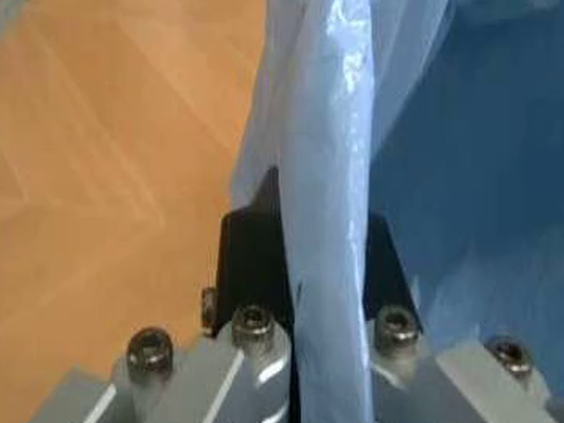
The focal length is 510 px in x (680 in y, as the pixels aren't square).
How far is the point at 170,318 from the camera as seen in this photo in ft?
1.901

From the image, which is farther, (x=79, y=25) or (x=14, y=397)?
(x=79, y=25)

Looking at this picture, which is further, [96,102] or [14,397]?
[96,102]

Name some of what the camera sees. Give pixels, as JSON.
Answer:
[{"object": "blue bag", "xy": [328, 335]}]

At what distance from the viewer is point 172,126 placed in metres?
0.768

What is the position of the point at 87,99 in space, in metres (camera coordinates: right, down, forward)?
(-0.310, -0.134, 0.788)

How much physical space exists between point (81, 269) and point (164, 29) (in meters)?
0.434

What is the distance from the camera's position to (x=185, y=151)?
2.418 ft

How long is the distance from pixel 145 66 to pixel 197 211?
276mm

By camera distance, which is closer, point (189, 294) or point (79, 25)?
point (189, 294)

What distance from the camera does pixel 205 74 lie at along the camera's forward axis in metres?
0.846

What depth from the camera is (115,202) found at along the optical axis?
0.671 metres

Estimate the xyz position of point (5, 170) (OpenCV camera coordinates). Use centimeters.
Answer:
(-38.8, -4.3, 68.7)

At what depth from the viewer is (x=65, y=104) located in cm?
77.7

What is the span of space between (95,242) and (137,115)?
0.664 ft

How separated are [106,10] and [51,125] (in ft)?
0.878

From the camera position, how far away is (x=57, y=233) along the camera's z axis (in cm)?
63.4

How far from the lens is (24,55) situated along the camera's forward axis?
0.839m
